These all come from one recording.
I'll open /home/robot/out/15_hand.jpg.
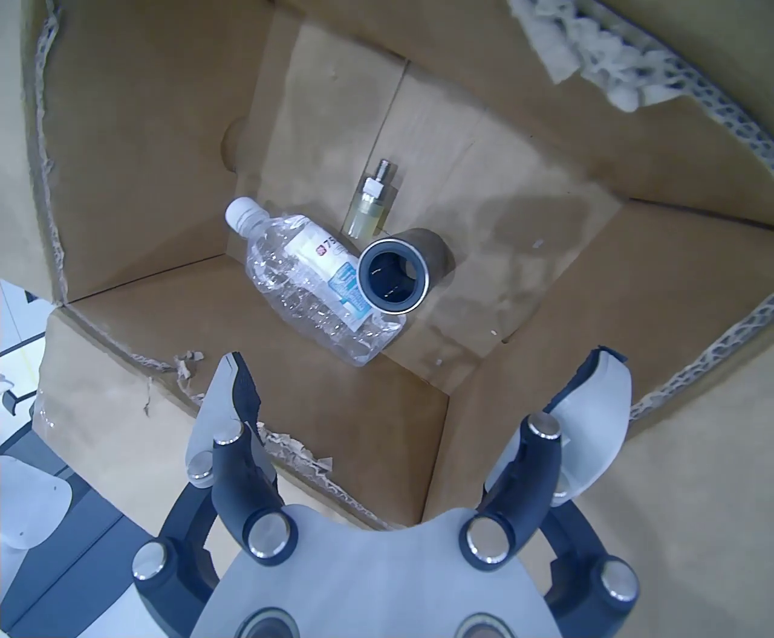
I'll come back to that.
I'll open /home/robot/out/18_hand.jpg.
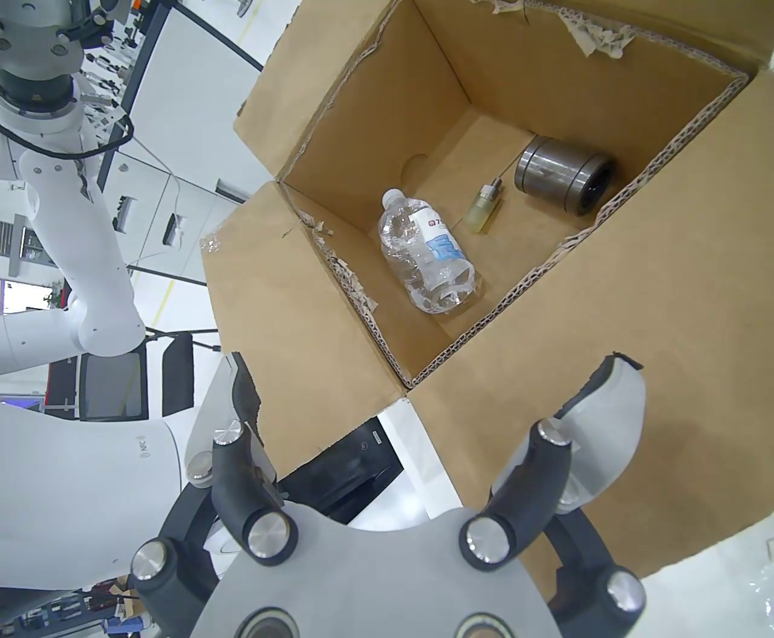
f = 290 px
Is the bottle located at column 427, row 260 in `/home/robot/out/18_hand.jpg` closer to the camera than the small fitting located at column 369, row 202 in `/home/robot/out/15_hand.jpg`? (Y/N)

N

